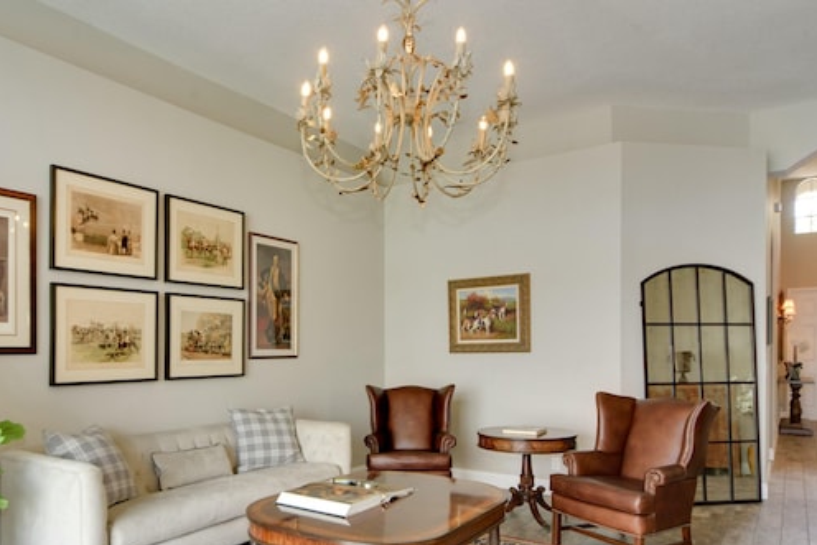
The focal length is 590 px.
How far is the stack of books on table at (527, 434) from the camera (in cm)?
457.4
